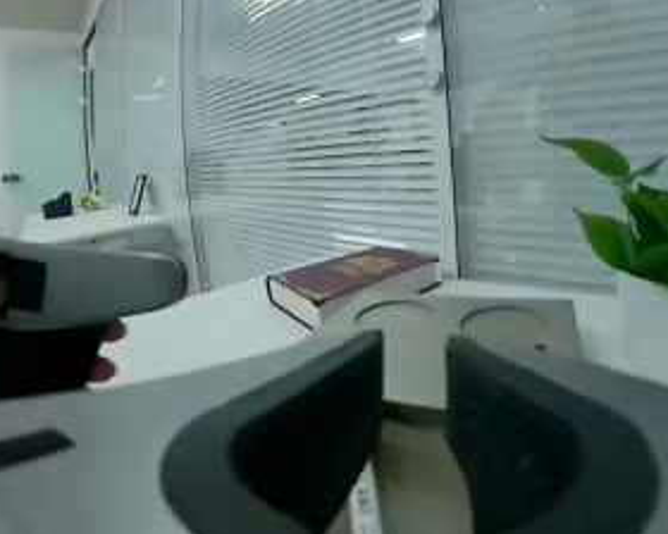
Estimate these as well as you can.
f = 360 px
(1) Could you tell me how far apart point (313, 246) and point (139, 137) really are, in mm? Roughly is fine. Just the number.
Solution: 1354
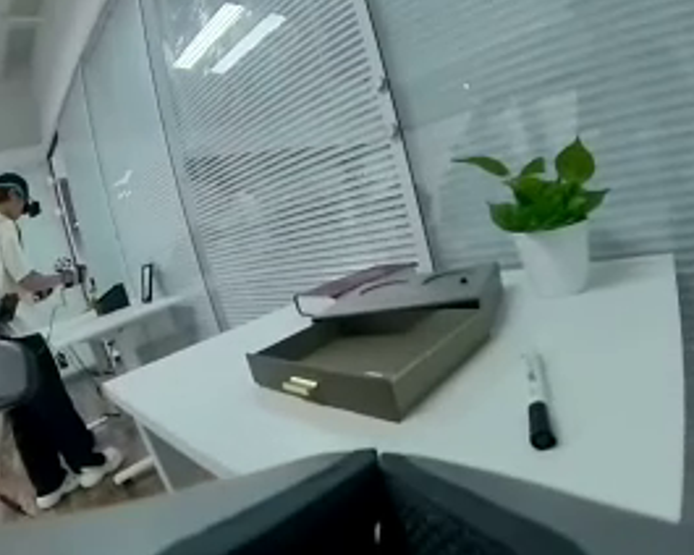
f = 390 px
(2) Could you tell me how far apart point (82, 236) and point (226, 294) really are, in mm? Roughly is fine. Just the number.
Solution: 2261
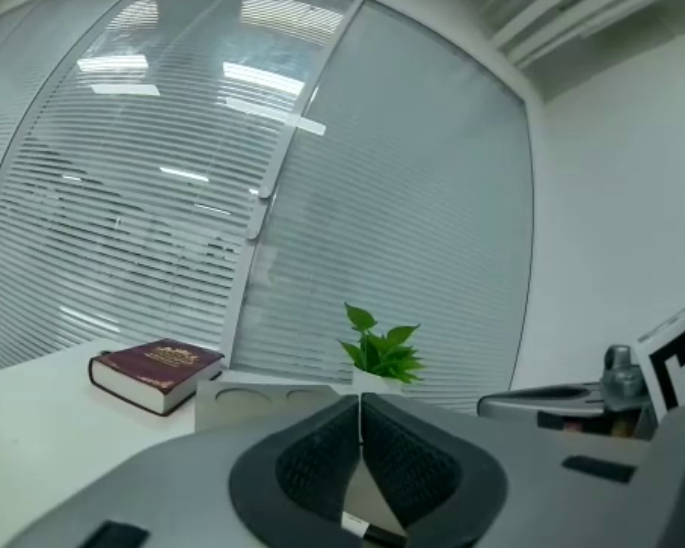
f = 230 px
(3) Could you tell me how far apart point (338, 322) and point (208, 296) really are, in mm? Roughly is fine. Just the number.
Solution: 326
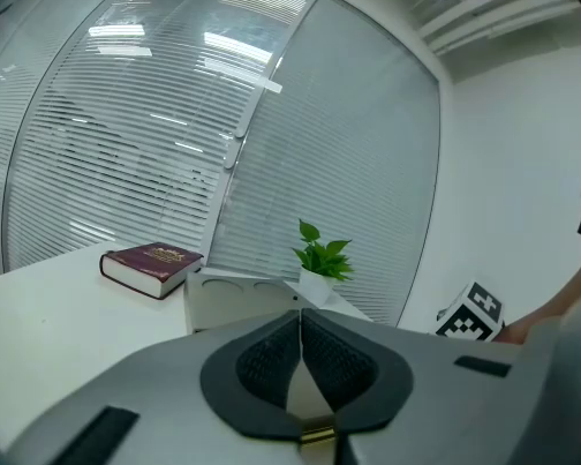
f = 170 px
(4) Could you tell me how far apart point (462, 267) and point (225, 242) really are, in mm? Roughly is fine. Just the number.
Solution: 1116
